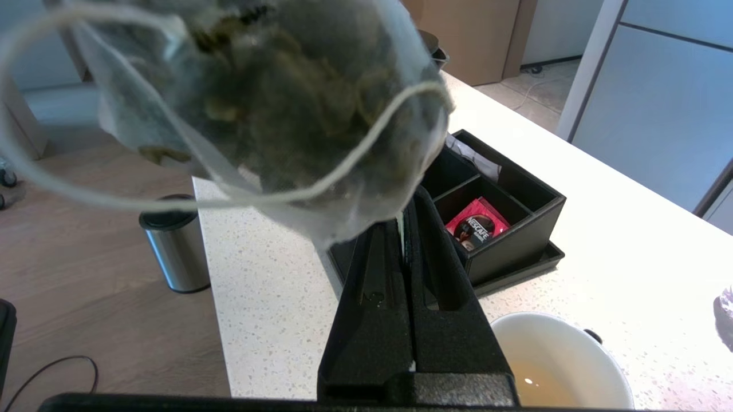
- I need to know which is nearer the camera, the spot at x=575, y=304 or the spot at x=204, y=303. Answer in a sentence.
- Looking at the spot at x=575, y=304 and the spot at x=204, y=303, the camera sits closer to the spot at x=575, y=304.
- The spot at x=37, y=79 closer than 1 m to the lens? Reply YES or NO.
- NO
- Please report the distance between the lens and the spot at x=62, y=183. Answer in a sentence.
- The spot at x=62, y=183 appears at a camera distance of 2.06 m.
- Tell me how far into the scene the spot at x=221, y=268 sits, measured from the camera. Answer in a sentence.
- The range from the camera to the spot at x=221, y=268 is 0.41 m.
